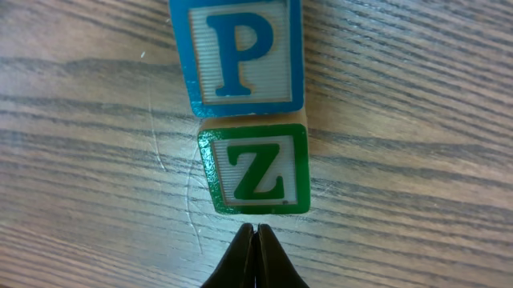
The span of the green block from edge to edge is 3.3cm.
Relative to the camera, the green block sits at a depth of 7.9cm.
